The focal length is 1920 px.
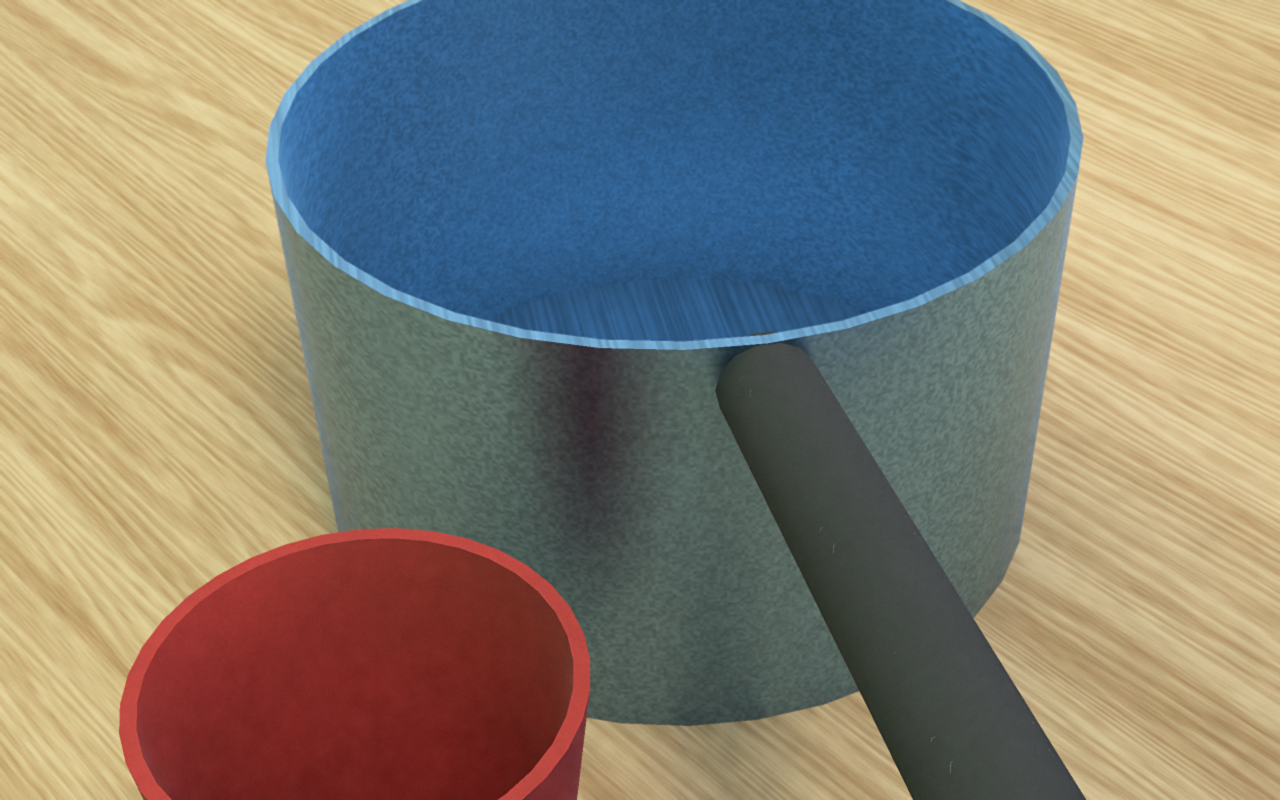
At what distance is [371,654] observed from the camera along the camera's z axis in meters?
0.387

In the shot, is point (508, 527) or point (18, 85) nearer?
point (508, 527)

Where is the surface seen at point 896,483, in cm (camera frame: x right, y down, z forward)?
(5.8, 1.9, 43.7)

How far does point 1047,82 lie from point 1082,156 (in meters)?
0.200

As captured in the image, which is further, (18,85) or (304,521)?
(18,85)

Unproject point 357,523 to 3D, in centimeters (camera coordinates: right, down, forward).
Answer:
(-7.2, 3.1, 48.7)

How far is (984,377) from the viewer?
0.438 m

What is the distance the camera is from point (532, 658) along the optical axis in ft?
1.213

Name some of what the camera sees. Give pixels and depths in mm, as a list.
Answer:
- pot (694, 237): 608 mm

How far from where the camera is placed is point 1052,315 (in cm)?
46.8

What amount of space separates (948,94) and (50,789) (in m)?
0.299

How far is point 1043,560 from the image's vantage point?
513mm

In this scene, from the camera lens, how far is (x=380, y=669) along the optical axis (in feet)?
1.277

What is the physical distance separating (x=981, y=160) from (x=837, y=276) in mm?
80

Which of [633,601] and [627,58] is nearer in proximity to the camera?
[633,601]

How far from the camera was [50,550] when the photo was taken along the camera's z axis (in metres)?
0.526

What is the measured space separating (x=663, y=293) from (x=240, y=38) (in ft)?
0.847

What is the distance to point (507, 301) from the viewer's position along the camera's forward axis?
604 millimetres
